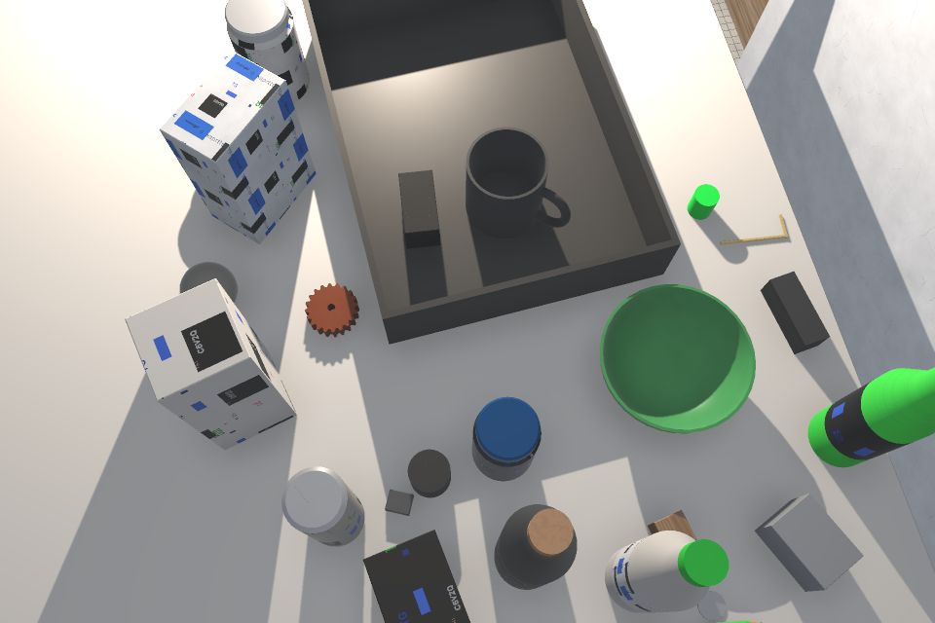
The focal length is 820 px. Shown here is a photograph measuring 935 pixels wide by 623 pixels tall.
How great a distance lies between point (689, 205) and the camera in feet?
2.92

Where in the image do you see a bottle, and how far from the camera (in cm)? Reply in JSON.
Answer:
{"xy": [535, 547], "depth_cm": 55.0}

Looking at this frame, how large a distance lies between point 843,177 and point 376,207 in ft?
2.91

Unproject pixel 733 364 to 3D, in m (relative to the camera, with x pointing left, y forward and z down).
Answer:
(-0.262, 0.802, 0.052)

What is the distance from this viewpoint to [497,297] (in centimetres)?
79.8

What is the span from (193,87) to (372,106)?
21.2 cm

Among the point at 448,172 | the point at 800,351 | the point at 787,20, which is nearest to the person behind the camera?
the point at 800,351

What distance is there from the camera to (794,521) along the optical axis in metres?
0.74

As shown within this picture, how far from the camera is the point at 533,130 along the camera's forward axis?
929mm

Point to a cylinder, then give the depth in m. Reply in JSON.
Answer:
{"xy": [703, 201], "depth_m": 0.866}

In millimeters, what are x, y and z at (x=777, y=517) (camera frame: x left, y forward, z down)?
(-285, 749, 189)

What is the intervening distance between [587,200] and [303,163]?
31.0cm

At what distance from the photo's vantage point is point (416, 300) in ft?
2.80

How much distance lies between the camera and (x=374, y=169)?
90.9cm

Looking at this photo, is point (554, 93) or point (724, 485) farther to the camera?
point (554, 93)

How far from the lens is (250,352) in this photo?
2.134ft

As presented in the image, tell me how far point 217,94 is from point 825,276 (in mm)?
1170

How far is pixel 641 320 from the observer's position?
83.0 cm
